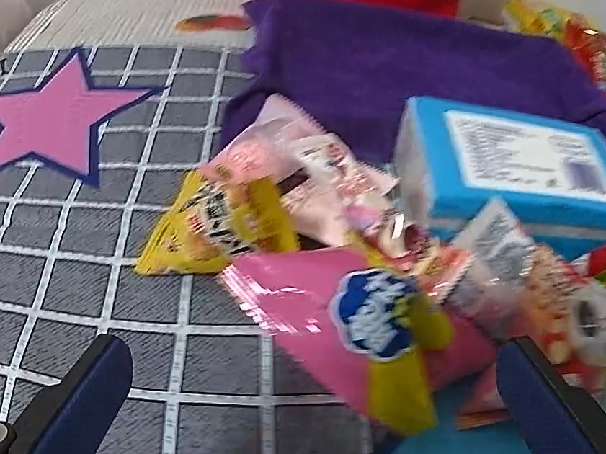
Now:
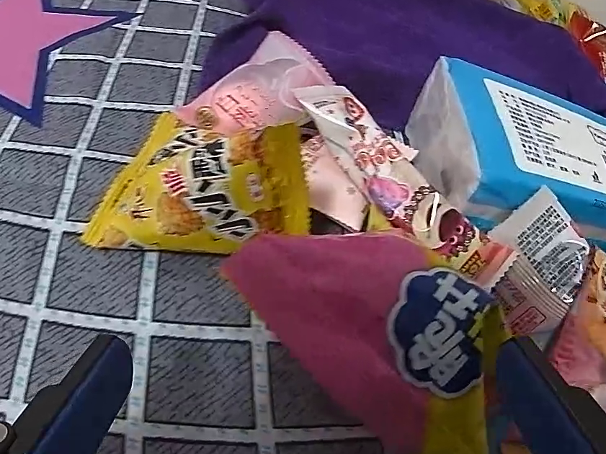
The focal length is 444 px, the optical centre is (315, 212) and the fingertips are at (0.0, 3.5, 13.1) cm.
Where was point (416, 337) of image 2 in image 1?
[351, 317]
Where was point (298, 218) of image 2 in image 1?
[289, 242]
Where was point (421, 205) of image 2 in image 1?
[387, 224]
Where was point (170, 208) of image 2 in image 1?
[195, 242]
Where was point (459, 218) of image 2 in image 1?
[419, 231]
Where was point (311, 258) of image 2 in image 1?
[277, 268]
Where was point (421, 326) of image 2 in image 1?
[354, 309]
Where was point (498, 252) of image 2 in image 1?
[458, 256]
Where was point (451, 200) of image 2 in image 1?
[417, 217]
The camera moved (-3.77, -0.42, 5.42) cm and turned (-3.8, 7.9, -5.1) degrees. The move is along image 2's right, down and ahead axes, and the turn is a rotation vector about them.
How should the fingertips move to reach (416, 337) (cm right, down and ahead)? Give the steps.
In image 1: (351, 317)
Lens distortion: small
Corrected for the turn = (351, 317) rotated by (3.8, -7.9, 5.1) degrees = (282, 286)
Disparity in x = 282 − 416 = -134 px
Pixels from centre = 282 − 315 = -33 px
Depth = (focal length × move right − pixels from centre × move ahead) ÷ disparity = (444 × (-3.77) − (-33) × 5.42) ÷ (-134) = (-1673.88 − (-178.86)) ÷ (-134) = -1495.02 ÷ (-134) = 11.2 cm
Right of the camera = (x − centre x) × depth ÷ focal length = (416 − 315) × 11.2 ÷ 444 = 2.5 cm
Down from the camera = (y − centre y) × depth ÷ focal length = (337 − 212) × 11.2 ÷ 444 = 3.2 cm
Offset = (right, down, depth) − fingertips = (2.5, 3.2, 11.2) − (0.0, 3.5, 13.1) = (2.5, -0.3, -1.9) cm
If I closed now, would that point be between the fingertips? maybe
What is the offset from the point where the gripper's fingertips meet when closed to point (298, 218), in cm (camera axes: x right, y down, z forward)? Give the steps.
In image 1: (289, 242)
Lens distortion: small
Corrected for the turn = (289, 242) rotated by (3.8, -7.9, 5.1) degrees = (226, 208)
Disparity in x = 226 − 298 = -72 px
Pixels from centre = 226 − 315 = -89 px
Depth = (focal length × move right − pixels from centre × move ahead) ÷ disparity = (444 × (-3.77) − (-89) × 5.42) ÷ (-72) = (-1673.88 − (-482.38)) ÷ (-72) = -1191.5 ÷ (-72) = 16.5 cm
Right of the camera = (x − centre x) × depth ÷ focal length = (298 − 315) × 16.5 ÷ 444 = -0.6 cm
Down from the camera = (y − centre y) × depth ÷ focal length = (218 − 212) × 16.5 ÷ 444 = 0.2 cm
Offset = (right, down, depth) − fingertips = (-0.6, 0.2, 16.5) − (0.0, 3.5, 13.1) = (-0.6, -3.3, 3.4) cm
If I closed now, would that point be between the fingertips? no
